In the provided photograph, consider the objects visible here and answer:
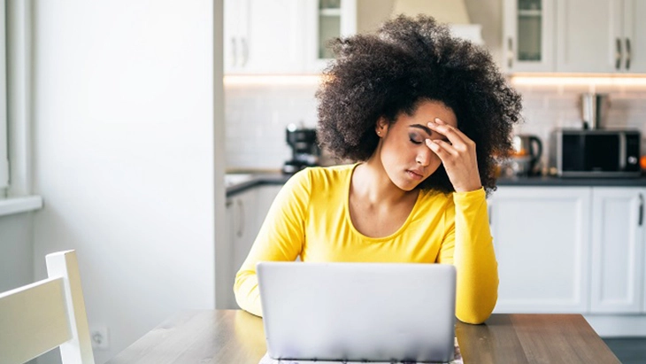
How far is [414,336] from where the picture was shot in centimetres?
119

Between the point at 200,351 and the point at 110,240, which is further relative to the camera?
the point at 110,240

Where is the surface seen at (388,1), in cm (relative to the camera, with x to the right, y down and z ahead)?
(41, -112, 471)

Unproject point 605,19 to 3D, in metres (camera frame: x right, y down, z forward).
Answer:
(1.63, -0.94, 4.38)

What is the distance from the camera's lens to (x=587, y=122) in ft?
15.0

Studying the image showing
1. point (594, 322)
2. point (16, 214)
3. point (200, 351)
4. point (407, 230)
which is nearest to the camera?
point (200, 351)

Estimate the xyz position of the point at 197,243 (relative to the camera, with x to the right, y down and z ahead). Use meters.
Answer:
(-0.44, 0.22, 2.69)

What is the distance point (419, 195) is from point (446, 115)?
0.25 meters

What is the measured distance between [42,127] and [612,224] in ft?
9.78

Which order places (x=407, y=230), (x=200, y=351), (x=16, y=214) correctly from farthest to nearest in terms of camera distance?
1. (x=16, y=214)
2. (x=407, y=230)
3. (x=200, y=351)

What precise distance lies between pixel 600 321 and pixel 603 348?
3091mm

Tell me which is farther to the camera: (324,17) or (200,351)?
(324,17)

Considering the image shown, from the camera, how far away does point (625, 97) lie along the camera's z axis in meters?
4.70

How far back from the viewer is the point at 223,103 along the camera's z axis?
2797mm

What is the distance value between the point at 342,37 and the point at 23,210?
1.34 metres

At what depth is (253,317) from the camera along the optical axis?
5.17ft

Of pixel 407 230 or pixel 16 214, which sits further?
pixel 16 214

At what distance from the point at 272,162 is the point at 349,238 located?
313 centimetres

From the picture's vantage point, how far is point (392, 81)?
1743 mm

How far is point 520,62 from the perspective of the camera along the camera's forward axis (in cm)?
445

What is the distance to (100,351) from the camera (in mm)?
2777

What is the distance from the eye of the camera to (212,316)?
5.23ft

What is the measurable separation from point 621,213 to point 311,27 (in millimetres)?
2033
